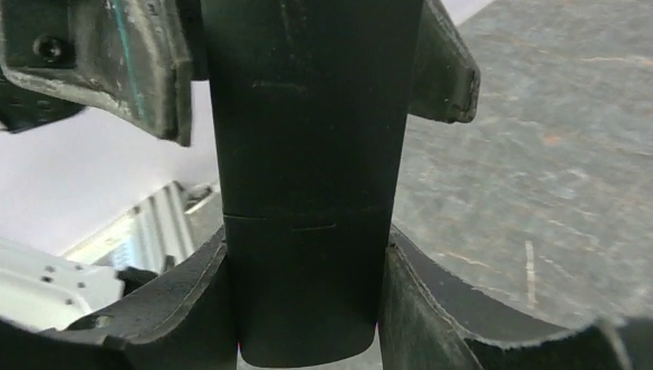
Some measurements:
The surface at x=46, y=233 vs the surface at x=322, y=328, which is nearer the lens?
the surface at x=322, y=328

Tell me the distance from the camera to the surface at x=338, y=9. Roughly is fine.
82 millimetres

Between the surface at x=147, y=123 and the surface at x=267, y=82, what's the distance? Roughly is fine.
22 millimetres

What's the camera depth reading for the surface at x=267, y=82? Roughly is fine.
87 millimetres

